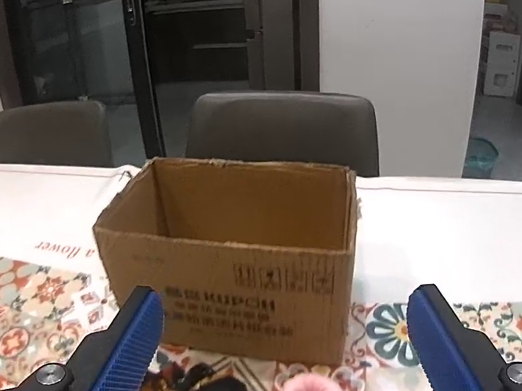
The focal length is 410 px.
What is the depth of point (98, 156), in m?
0.805
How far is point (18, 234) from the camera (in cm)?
58.2
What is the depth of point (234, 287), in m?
0.335
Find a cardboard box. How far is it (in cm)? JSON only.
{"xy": [246, 252], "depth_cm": 31.4}
